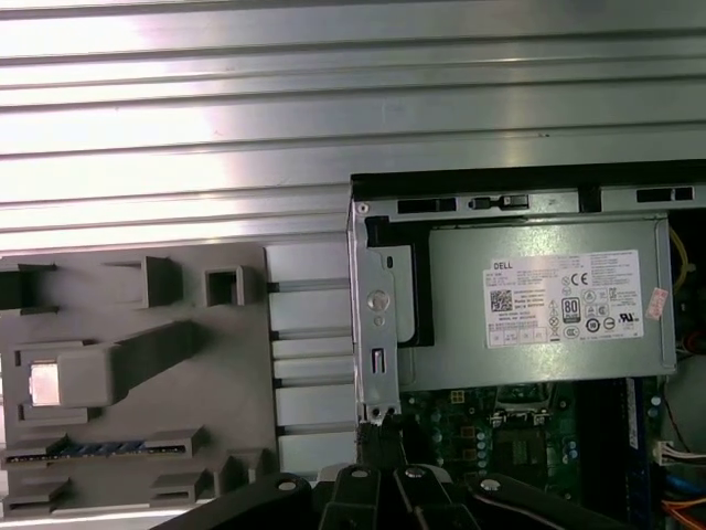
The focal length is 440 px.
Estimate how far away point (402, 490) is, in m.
0.10
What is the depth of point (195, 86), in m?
0.36
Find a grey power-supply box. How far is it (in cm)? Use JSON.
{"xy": [542, 304], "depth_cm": 21.0}
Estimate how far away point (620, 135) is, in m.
0.37
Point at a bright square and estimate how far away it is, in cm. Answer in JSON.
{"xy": [44, 383], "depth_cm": 34.1}
